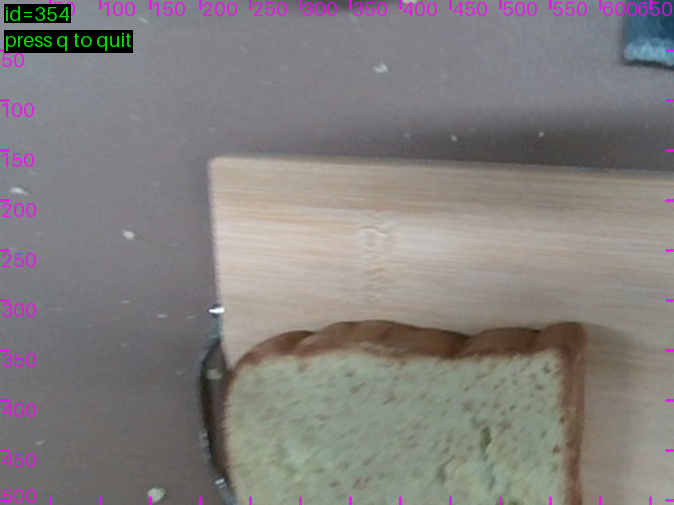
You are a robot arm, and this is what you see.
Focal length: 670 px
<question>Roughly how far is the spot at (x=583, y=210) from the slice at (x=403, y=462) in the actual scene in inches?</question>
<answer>about 4.4 inches</answer>
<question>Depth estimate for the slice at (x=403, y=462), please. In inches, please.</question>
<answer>about 9.7 inches</answer>
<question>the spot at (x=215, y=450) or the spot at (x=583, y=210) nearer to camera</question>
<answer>the spot at (x=583, y=210)</answer>
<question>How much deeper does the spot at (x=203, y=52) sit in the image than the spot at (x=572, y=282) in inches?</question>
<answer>about 1.8 inches</answer>
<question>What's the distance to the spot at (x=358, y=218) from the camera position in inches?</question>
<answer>about 9.8 inches</answer>
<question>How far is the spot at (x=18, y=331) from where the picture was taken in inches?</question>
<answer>about 13.8 inches</answer>
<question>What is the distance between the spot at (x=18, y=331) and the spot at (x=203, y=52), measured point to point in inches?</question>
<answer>about 7.2 inches</answer>
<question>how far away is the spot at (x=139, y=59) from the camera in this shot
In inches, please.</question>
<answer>about 11.1 inches</answer>
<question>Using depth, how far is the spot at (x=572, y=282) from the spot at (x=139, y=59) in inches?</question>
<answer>about 7.6 inches</answer>
